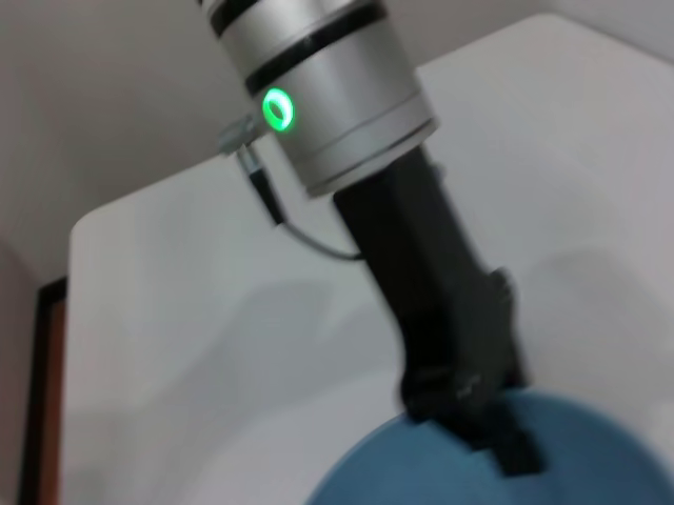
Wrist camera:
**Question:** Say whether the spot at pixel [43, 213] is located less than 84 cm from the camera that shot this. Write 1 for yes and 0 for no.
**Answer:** 0

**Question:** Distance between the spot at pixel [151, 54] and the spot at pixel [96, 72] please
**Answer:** It's about 12.6 cm.

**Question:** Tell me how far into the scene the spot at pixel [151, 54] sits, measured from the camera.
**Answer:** 138.6 cm or so.

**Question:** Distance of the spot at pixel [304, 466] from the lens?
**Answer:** It's roughly 38.3 cm from the lens.

